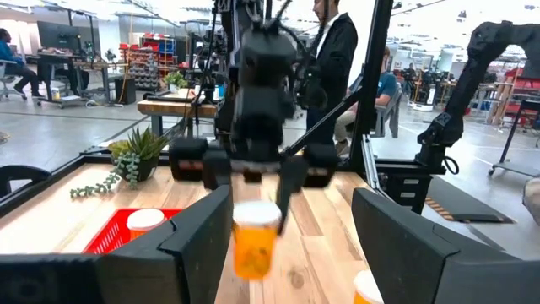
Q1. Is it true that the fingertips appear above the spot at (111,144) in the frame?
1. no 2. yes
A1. 1.

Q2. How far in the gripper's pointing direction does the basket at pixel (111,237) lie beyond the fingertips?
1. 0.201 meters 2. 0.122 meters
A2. 1.

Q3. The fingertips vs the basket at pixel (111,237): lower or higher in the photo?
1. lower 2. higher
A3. 2.

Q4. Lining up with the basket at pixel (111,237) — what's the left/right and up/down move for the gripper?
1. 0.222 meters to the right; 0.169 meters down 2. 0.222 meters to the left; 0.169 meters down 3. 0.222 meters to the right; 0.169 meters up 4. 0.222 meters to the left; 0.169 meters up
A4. 2.

